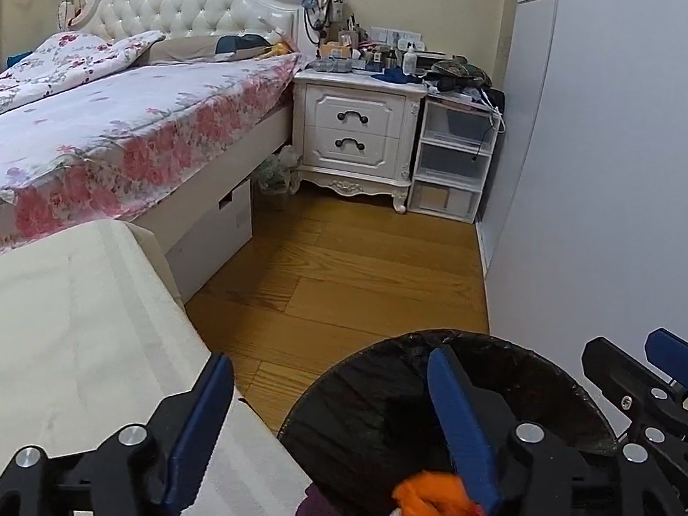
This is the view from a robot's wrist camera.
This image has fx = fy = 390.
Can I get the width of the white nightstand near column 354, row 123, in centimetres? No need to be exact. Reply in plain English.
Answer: Side to side, the width of the white nightstand near column 354, row 123 is about 51 centimetres.
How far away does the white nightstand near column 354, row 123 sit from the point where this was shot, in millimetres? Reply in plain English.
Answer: The white nightstand near column 354, row 123 lies at roughly 1514 millimetres from the camera.
